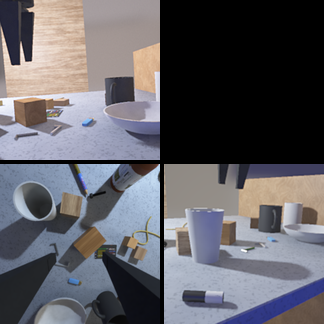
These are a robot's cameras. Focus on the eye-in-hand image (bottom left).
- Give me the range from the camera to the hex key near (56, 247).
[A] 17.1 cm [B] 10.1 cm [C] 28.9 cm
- C
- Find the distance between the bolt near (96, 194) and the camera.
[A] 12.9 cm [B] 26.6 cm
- B
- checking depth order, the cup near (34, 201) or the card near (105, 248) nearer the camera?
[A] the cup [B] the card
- A
